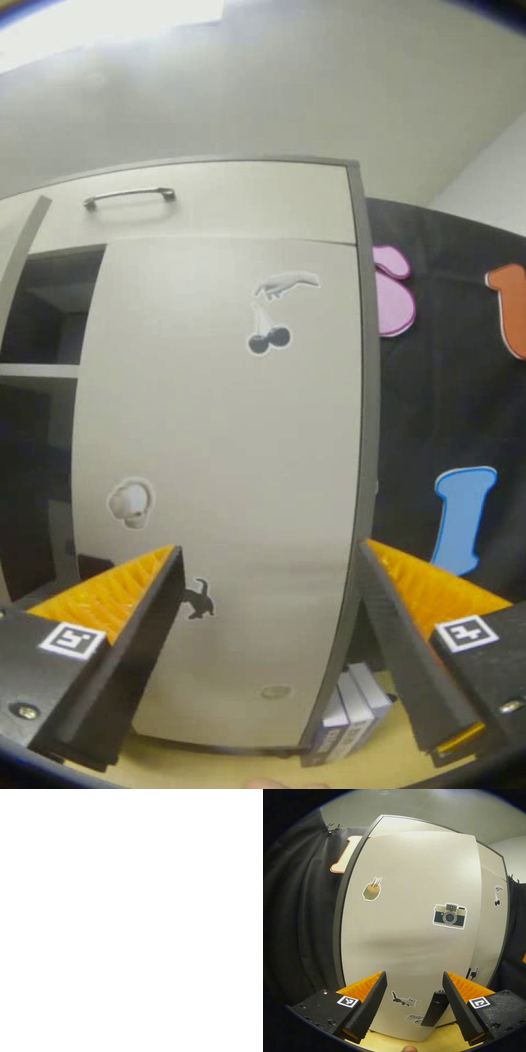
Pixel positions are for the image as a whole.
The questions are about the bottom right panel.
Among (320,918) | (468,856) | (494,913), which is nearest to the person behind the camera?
(468,856)

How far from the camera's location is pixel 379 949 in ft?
0.684

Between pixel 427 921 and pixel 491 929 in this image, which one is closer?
pixel 427 921

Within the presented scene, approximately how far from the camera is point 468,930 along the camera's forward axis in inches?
6.87

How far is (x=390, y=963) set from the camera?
0.205 metres

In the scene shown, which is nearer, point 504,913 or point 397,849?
point 397,849

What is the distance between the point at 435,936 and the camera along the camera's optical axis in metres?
0.189

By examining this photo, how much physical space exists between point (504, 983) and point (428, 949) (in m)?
0.787

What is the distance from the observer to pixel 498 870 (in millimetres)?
269

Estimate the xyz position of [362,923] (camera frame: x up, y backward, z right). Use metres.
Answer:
(-0.006, -0.214, -0.061)

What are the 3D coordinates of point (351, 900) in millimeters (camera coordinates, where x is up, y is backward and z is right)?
(43, -219, -86)

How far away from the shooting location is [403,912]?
200 mm

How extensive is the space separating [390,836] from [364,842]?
0.211 feet

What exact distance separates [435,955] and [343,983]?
0.232 m

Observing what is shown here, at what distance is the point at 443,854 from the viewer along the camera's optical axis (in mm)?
185

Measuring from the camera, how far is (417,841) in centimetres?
19.6

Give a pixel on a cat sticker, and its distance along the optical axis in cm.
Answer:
(403, 999), 20.4 cm

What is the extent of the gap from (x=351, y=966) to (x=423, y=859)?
0.942 feet
